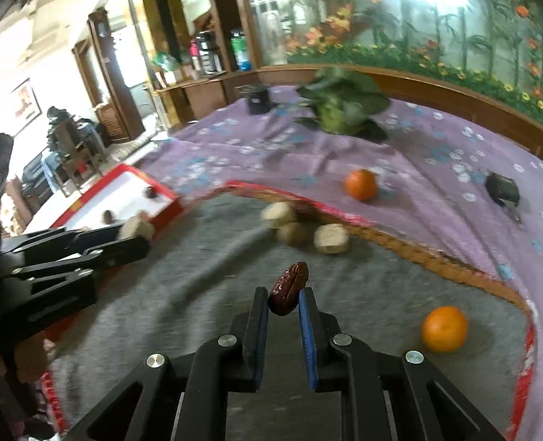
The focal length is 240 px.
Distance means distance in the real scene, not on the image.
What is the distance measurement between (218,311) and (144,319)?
7.4 centimetres

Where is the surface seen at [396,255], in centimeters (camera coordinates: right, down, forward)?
(10.7, 2.9, 18.0)

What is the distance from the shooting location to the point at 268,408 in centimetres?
11.8

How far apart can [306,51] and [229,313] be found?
1.410 m

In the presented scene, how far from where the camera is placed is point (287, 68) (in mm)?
1170

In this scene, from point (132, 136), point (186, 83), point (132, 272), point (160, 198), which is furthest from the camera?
point (132, 136)

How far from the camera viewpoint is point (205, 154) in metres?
0.399

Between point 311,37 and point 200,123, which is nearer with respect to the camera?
point 200,123

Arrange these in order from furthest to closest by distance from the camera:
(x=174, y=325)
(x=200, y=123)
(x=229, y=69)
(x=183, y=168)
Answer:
(x=229, y=69) → (x=200, y=123) → (x=183, y=168) → (x=174, y=325)

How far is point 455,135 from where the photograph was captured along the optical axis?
335mm

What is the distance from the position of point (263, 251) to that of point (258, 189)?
0.088 metres

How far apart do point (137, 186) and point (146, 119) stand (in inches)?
165.99

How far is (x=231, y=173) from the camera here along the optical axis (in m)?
0.324

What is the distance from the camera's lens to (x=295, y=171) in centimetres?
30.2

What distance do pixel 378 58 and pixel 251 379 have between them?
1.355m

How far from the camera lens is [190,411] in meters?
0.042

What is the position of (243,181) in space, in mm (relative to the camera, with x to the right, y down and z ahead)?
(-35, -49, 295)

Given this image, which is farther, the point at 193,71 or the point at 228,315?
the point at 193,71

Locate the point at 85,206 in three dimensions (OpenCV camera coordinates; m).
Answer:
(-0.375, -0.035, 0.364)

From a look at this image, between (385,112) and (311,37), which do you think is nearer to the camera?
(385,112)

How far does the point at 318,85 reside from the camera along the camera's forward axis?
0.306 metres

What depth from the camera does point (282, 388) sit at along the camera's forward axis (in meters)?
0.127

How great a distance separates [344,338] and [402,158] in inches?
11.10
